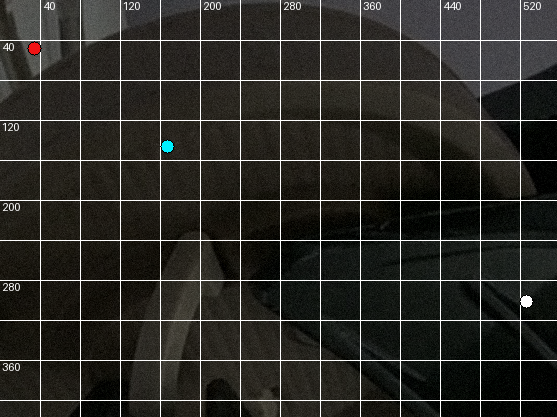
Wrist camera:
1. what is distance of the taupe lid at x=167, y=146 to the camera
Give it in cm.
About 12.1 centimetres.
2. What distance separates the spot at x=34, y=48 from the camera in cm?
About 58.6 centimetres.
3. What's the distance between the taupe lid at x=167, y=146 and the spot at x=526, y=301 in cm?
About 7.1 centimetres.
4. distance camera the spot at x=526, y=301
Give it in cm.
About 14.9 centimetres.
